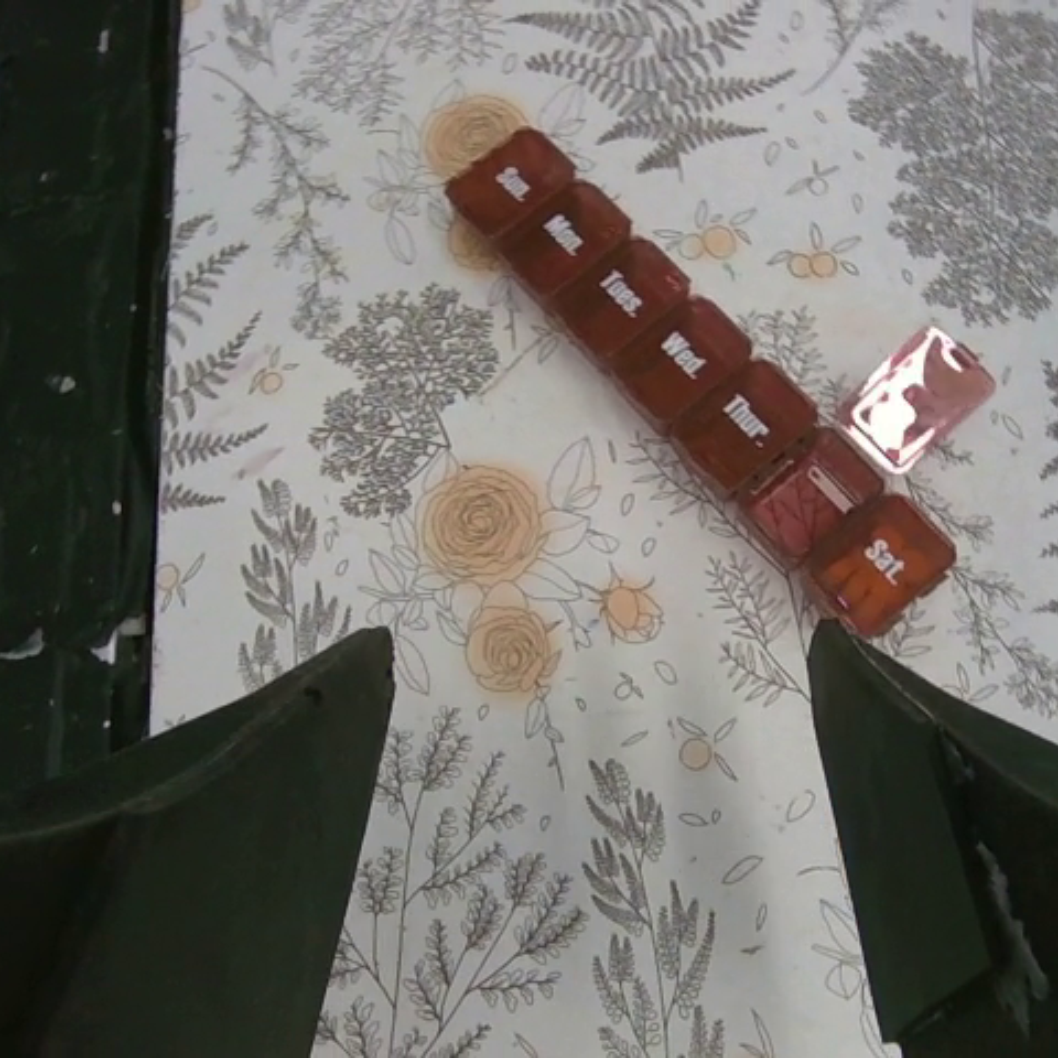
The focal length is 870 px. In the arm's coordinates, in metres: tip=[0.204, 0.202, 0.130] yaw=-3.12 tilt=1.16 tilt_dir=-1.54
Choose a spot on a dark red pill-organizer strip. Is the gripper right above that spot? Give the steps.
Dark red pill-organizer strip: at (801, 474)
Going straight down, the gripper lands at: (620, 712)
Offset right in the image ≈ 0.054 m
Offset up in the image ≈ 0.066 m
Image right, in the arm's axes = (cos(yaw), sin(yaw)) = (cos(-3.12), sin(-3.12)) = (-1.000, -0.022)
Image up, in the arm's axes = (-sin(yaw), cos(yaw)) = (0.022, -1.000)
Move = offset right · image right + offset up · image up = 0.054 · (-1.000, -0.022) + 0.066 · (0.022, -1.000) = (-0.053, -0.067) m
Target = tip + move = (0.204, 0.202) + (-0.053, -0.067) = (0.151, 0.135) m
Distance to move = √((-0.053)² + (-0.067)²) = 0.085 m
Lined up (within 0.02 m)? 0.085 ≥ 0.02, so no
